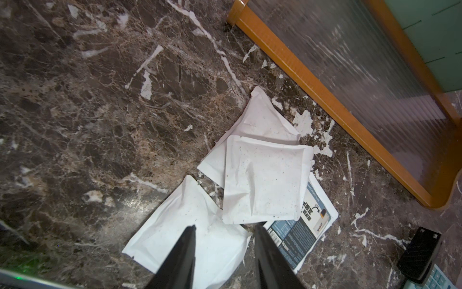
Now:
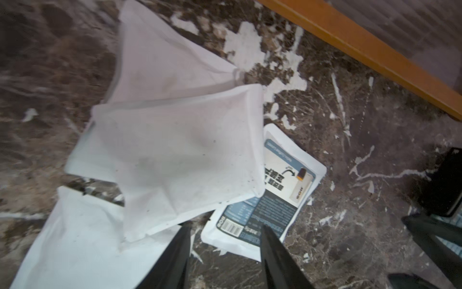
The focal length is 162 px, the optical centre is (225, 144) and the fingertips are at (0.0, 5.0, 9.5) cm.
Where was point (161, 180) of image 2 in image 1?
[250, 188]
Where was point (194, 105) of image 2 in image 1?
[278, 148]
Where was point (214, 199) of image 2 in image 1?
[273, 212]
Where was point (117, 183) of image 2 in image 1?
[216, 183]
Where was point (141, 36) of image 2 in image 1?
[259, 104]
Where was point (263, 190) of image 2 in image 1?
[299, 216]
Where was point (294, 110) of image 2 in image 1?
[323, 168]
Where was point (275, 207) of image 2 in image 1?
[303, 233]
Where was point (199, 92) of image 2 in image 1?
[279, 142]
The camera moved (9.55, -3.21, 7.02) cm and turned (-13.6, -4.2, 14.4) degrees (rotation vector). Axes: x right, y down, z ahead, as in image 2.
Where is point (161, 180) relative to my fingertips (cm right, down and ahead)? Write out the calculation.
In image 1: (250, 188)
Lens distortion: small
Without the rotation = (250, 188) rotated by (13.6, 4.2, -14.4) degrees = (267, 140)
Shift in x = 267 - 161 = 106 px
Pixels from centre = 267 - 225 = 42 px
Depth = (focal length · move right - pixels from centre · move ahead) / shift = (162 · 9.55 - 42 · 7.02) / 106 = (1547.1 - 294.84) / 106 = 1252.26 / 106 = 11.8 cm
Right of the camera = (x - centre x) · depth / focal length = (161 - 225) · 11.8 / 162 = -4.7 cm
Down from the camera = (y - centre y) · depth / focal length = (180 - 144) · 11.8 / 162 = 2.6 cm
Offset = (right, down, depth) - fingertips = (-4.7, 2.6, 11.8) - (0.0, 5.0, 9.5) = (-4.7, -2.4, 2.3) cm
Between the fingers? no
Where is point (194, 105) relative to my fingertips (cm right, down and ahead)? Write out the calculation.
In image 1: (278, 148)
Lens distortion: small
Without the rotation = (278, 148) rotated by (13.6, 4.2, -14.4) degrees = (288, 93)
Shift in x = 288 - 194 = 94 px
Pixels from centre = 288 - 225 = 63 px
Depth = (focal length · move right - pixels from centre · move ahead) / shift = (162 · 9.55 - 63 · 7.02) / 94 = (1547.1 - 442.26) / 94 = 1104.84 / 94 = 11.8 cm
Right of the camera ≈ -2.3 cm
Down from the camera ≈ -2.6 cm
Offset = (right, down, depth) - fingertips = (-2.3, -2.6, 11.8) - (0.0, 5.0, 9.5) = (-2.3, -7.6, 2.3) cm
Between the fingers? no
